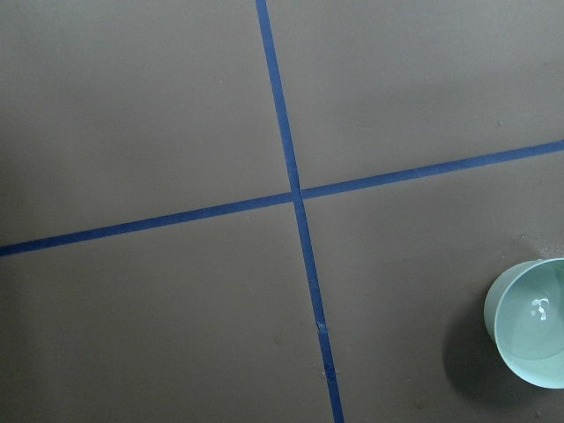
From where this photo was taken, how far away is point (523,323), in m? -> 0.400 m
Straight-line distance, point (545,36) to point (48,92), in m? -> 0.478 m
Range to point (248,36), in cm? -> 38.8 cm
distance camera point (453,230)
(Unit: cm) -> 40.0 cm
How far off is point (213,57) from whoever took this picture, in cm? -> 38.9 cm
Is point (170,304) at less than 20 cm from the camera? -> no
